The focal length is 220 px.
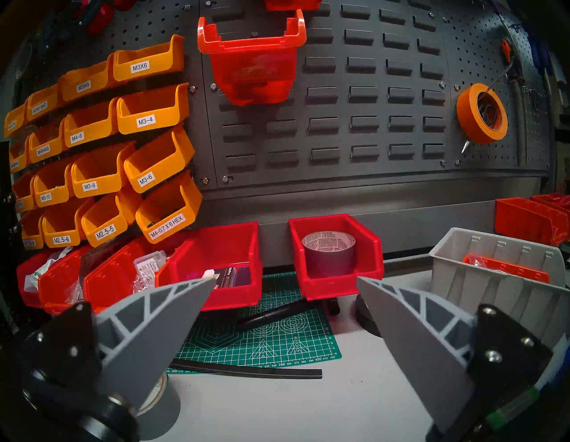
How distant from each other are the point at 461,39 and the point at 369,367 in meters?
0.629

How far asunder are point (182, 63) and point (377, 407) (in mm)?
530

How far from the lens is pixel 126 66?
9.38 inches

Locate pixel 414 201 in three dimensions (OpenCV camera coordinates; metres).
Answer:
(0.284, -0.044, 0.452)

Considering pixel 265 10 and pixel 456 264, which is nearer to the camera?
pixel 456 264

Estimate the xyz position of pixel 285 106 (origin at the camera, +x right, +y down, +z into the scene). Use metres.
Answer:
(0.001, -0.191, 0.347)

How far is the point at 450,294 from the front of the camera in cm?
27.3

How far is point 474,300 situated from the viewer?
0.247 meters

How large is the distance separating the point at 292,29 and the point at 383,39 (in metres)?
0.239

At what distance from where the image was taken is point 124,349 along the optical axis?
5.4 cm

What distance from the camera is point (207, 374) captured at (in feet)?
0.870

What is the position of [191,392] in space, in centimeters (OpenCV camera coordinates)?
(-11.7, 21.4, 23.7)

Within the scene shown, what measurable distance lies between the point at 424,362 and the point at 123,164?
38.4 cm

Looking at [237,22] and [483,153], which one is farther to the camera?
[483,153]

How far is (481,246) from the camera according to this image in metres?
0.322

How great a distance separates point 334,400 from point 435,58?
57.9 centimetres

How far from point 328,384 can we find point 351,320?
125mm

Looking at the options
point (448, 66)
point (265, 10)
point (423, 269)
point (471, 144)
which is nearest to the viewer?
point (265, 10)

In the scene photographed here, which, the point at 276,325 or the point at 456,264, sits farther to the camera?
the point at 276,325

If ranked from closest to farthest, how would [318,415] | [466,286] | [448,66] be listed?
[318,415] < [466,286] < [448,66]

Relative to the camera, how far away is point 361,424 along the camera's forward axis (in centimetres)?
18.8

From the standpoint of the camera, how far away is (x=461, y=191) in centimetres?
43.6

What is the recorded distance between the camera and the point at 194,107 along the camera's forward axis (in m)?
0.336
